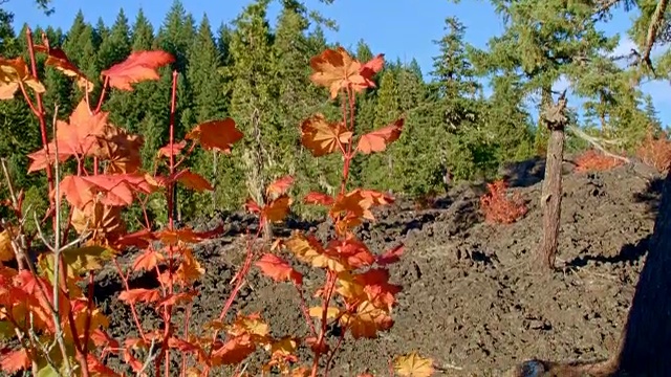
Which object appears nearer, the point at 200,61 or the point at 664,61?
the point at 664,61

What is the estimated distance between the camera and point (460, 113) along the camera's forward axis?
1833 centimetres

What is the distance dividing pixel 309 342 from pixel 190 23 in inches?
3161

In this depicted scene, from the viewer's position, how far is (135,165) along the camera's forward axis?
1.51 metres

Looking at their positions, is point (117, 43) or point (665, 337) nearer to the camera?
point (665, 337)

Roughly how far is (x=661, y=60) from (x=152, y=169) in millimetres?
5371

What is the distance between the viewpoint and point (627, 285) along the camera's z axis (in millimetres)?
7539

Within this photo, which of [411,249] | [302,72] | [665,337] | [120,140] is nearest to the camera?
[120,140]

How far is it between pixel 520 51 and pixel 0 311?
717 centimetres

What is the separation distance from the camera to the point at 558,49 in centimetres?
780

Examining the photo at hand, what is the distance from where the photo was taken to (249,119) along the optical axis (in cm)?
1200

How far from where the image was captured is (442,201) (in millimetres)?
16656

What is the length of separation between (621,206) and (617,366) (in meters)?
7.47

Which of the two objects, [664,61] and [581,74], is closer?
[664,61]

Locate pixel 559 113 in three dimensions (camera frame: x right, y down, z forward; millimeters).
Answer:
(2501, -838, 8172)

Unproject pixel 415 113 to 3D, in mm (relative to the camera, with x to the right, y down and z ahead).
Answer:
(2180, -2037, 19875)

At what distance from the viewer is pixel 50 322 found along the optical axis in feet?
4.85

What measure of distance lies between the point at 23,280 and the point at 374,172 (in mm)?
28023

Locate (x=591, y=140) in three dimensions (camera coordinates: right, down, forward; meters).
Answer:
(2.82, -0.52, 8.05)

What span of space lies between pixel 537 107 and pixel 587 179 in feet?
14.5

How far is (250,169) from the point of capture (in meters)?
12.3

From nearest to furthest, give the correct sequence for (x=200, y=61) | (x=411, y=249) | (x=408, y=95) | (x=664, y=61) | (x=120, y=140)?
(x=120, y=140) < (x=664, y=61) < (x=411, y=249) < (x=408, y=95) < (x=200, y=61)

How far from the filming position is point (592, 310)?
7000 millimetres
